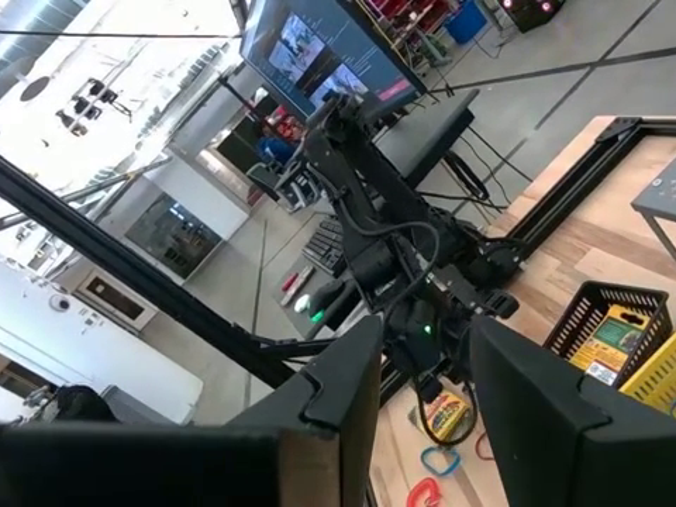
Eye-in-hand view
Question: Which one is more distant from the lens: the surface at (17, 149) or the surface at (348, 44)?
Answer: the surface at (17, 149)

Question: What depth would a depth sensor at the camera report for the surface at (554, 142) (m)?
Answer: 2.73 m

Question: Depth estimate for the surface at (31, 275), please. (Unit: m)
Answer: 3.94 m

